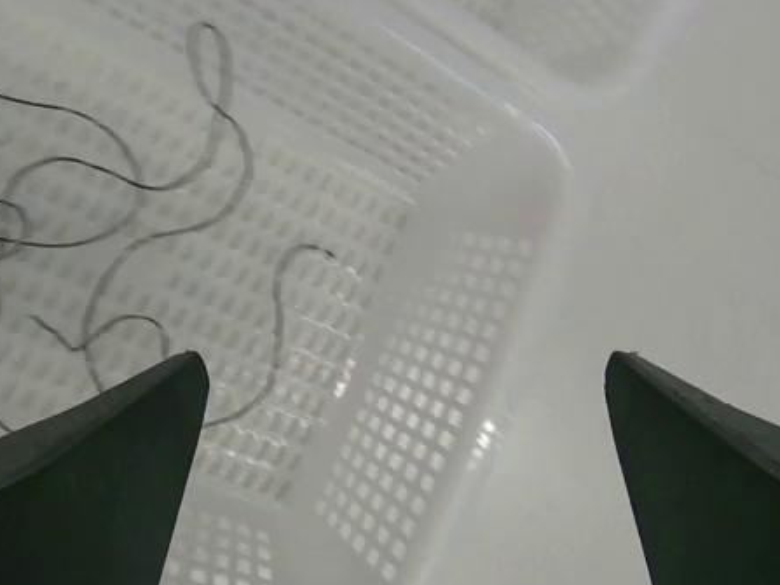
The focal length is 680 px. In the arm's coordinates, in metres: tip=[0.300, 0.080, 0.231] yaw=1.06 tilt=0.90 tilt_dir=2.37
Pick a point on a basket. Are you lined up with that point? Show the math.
Basket: pixel (51, 11)
Where the gripper would land if lowered vertically: (252, 314)
Offset right in the image: about -0.093 m
Offset up in the image: about 0.146 m
Image right, in the arm's axes = (cos(yaw), sin(yaw)) = (cos(1.06), sin(1.06)) = (0.489, 0.872)
Image up, in the arm's axes = (-sin(yaw), cos(yaw)) = (-0.872, 0.489)
Move = offset right * image right + offset up * image up = -0.093 * (0.489, 0.872) + 0.146 * (-0.872, 0.489) = (-0.173, -0.010) m
Target = tip + move = (0.300, 0.080) + (-0.173, -0.010) = (0.127, 0.070) m
Length of the move = sqrt((-0.173)^2 + (-0.010)^2) = 0.173 m
Lined up (within 0.02 m)? 0.173 >= 0.02, so no
